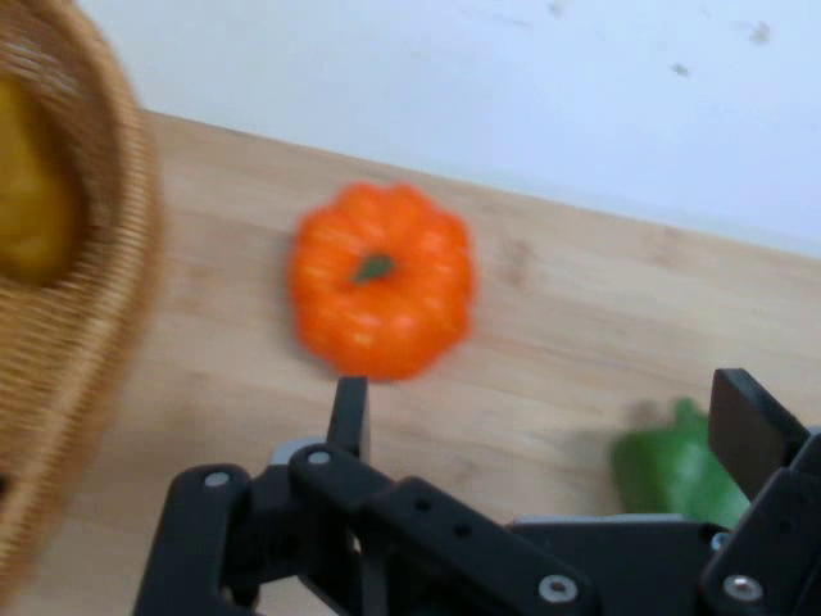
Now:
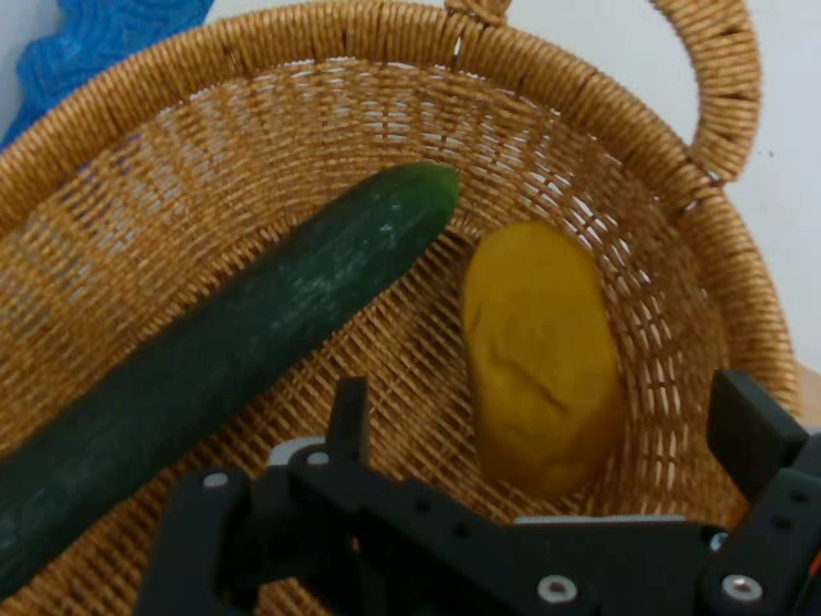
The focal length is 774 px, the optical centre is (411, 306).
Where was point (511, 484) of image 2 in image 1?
[15, 276]
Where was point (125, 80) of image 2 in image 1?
out of view
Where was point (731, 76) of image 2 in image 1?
out of view
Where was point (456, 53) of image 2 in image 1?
out of view
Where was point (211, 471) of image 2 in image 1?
on the gripper
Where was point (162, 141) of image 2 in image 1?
out of view
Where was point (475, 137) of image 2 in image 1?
out of view
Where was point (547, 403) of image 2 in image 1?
out of view
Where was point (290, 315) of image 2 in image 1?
out of view
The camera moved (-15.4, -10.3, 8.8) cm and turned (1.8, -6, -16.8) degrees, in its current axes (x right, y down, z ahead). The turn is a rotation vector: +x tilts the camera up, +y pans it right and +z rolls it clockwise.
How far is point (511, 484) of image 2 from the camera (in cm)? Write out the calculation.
Same point in image 1: (15, 276)
Lens distortion: small
Without the rotation = (15, 276) rotated by (-1.8, 6, 16.8) degrees = (133, 204)
Disparity in x = 133 - 511 = -378 px
Pixels from centre = 133 - 411 = -278 px
Depth = (focal length * move right - pixels from centre * move ahead) / disparity = (774 * (-15.4) - (-278) * 8.8) / (-378) = (-11919.6 - (-2446.4)) / (-378) = -9473.2 / (-378) = 25.1 cm
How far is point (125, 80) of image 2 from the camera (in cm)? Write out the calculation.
Same point in image 1: out of view, so can't triangulate
Depth by eye: about 27.1 cm
